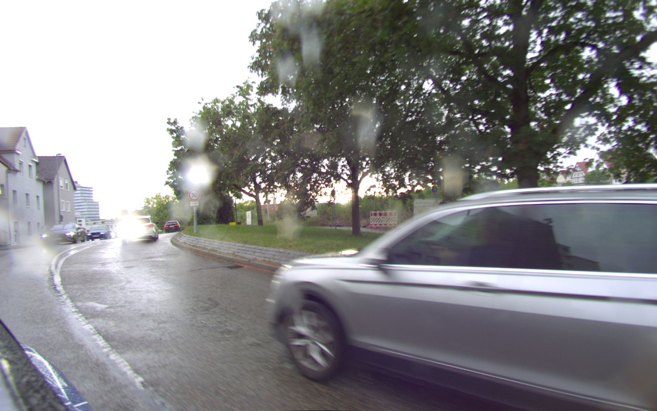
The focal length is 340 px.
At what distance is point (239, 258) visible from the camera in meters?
10.0

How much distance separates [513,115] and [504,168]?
2278 millimetres

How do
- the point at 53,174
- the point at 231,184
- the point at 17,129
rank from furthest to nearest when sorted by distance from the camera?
1. the point at 53,174
2. the point at 17,129
3. the point at 231,184

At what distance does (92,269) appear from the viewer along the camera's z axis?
32.7 ft

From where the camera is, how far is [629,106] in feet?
31.9

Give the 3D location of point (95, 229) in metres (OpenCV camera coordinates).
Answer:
(-23.09, 2.52, 34.58)

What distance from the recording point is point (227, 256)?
10585 mm

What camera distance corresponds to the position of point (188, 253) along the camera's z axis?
13049 millimetres

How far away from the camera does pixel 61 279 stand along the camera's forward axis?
8.20 meters

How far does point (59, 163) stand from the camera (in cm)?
4328

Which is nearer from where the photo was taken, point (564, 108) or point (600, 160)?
point (564, 108)

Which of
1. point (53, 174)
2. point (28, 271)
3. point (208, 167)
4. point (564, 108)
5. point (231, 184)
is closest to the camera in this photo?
point (564, 108)

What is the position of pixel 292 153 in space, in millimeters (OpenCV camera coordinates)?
(-1416, -2226, 15364)

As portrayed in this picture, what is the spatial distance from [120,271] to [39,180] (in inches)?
1369

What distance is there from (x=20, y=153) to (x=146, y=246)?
22.8m

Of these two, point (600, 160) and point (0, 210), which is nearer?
point (600, 160)

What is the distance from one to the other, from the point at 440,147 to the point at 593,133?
14.1 feet

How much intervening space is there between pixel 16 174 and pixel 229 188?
21.5 meters

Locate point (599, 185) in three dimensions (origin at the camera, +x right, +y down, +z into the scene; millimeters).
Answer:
(1627, -111, 2011)

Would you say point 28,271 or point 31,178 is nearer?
point 28,271

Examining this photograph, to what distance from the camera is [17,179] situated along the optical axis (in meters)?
30.2

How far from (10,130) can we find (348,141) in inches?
1475

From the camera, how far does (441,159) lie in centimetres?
750
